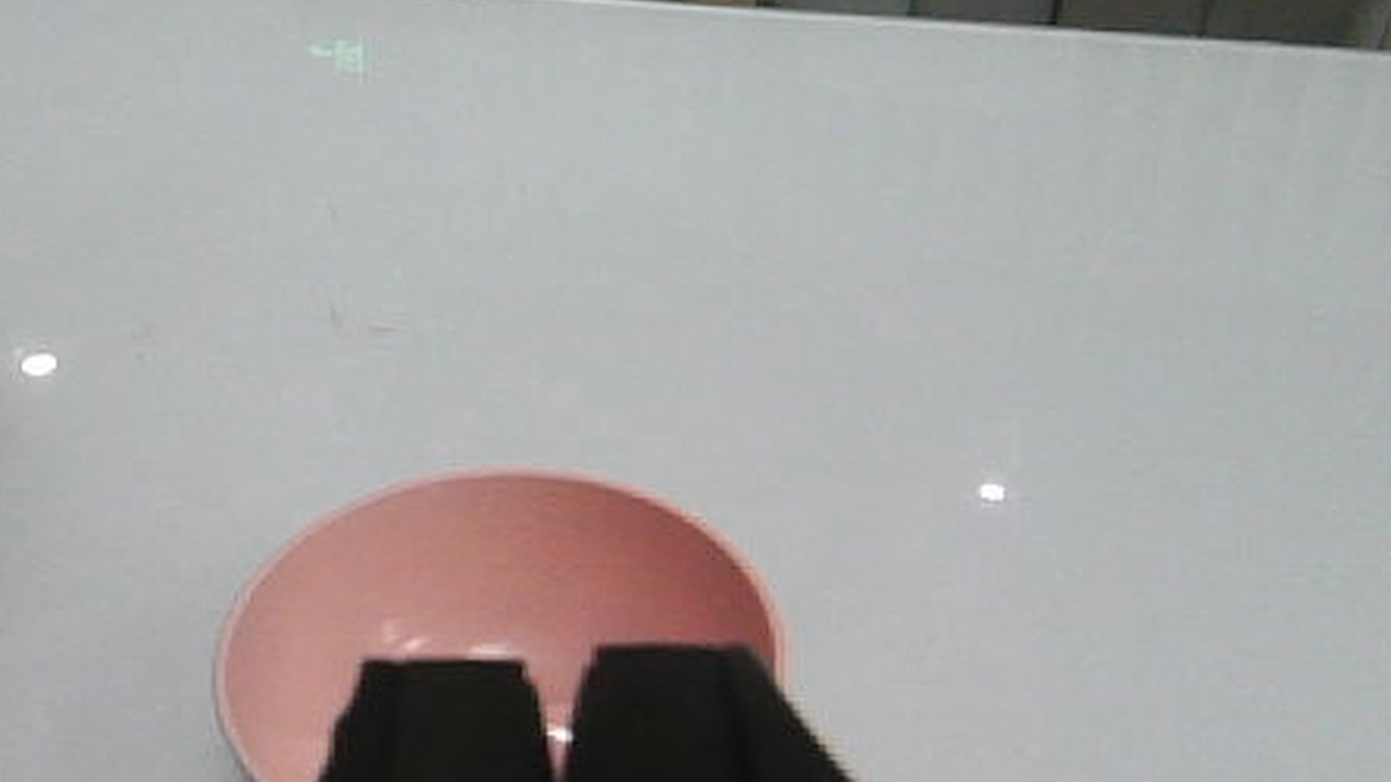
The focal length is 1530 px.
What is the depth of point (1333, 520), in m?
0.492
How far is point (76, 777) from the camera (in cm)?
41.2
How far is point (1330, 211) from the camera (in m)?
0.669
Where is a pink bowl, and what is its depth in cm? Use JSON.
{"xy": [536, 570], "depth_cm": 42.4}
